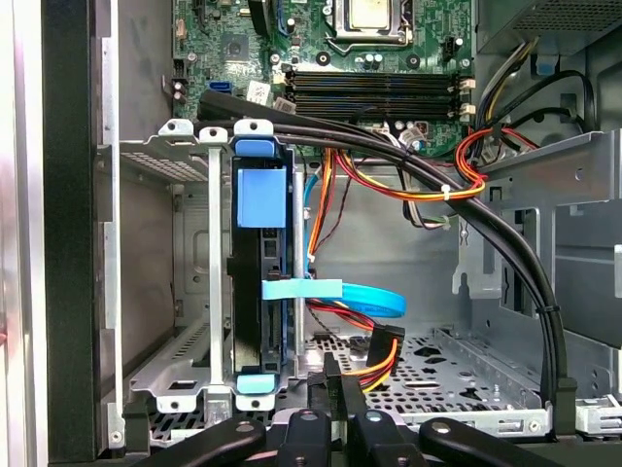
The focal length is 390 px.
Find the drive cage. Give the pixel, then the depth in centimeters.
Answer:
[184, 142], 18.3 centimeters

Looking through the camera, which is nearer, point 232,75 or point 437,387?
point 437,387

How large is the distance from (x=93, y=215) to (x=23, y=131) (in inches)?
9.38

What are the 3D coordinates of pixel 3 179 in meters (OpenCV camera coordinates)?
(-0.258, -0.049, 0.318)

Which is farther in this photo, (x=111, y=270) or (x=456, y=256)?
(x=456, y=256)

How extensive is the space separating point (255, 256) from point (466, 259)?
0.566ft

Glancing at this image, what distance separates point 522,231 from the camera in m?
0.258

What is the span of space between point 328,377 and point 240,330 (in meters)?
0.051

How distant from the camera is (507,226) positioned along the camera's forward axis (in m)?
0.221

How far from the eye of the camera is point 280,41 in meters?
0.310

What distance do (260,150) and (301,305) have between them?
2.92 inches

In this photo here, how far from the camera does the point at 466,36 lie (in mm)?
320

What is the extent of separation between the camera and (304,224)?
193mm

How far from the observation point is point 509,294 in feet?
1.027

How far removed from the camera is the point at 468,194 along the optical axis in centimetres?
23.4

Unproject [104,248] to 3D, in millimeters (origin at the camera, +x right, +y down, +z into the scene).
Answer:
(-86, 4, 158)

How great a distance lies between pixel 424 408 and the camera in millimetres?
192

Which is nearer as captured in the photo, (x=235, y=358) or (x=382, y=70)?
(x=235, y=358)
